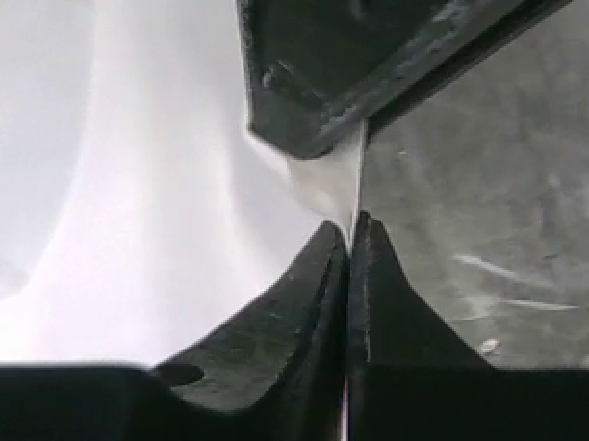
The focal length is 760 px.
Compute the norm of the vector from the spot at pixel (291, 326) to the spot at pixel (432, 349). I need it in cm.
approximately 1.8 centimetres
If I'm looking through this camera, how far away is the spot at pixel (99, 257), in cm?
approximately 18.0 centimetres
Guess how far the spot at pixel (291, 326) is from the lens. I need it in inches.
approximately 3.7 inches
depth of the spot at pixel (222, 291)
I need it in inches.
approximately 7.1 inches
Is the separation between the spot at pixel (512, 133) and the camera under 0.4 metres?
yes
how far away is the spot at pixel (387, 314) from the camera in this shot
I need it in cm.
approximately 9.7 centimetres
